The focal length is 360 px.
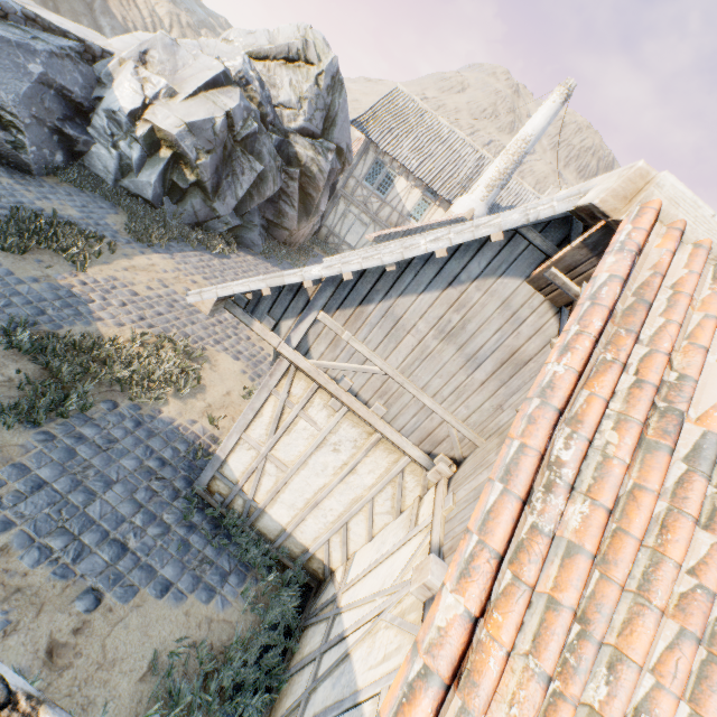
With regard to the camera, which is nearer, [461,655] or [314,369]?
[461,655]

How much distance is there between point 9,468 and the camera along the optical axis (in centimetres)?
434

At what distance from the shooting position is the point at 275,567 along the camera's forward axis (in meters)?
5.24

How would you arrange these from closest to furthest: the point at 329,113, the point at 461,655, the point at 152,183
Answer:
the point at 461,655 → the point at 152,183 → the point at 329,113

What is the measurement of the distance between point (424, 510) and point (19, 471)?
4920 millimetres

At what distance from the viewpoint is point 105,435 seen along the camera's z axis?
532 cm

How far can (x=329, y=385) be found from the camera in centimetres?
403

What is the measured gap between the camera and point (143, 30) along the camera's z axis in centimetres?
4122

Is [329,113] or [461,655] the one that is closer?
[461,655]

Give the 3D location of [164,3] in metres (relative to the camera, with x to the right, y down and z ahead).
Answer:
(-25.79, -47.04, 47.56)

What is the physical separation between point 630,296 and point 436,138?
2069 centimetres

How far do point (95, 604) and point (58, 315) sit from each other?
16.2ft

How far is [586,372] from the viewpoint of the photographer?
170 centimetres

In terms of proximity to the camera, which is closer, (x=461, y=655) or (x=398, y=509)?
(x=461, y=655)

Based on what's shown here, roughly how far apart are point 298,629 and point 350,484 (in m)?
2.10

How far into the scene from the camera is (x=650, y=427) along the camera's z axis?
5.60ft

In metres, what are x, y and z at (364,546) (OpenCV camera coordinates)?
(0.09, 2.59, 4.96)

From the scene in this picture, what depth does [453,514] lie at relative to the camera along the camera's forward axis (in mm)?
3328

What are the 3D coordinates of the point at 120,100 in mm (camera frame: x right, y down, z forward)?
(-7009, -7603, 10555)

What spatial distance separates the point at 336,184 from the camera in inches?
778

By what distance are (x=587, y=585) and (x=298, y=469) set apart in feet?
12.7

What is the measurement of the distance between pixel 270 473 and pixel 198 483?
1.27 metres

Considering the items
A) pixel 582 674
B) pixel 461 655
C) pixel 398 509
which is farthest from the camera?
pixel 398 509
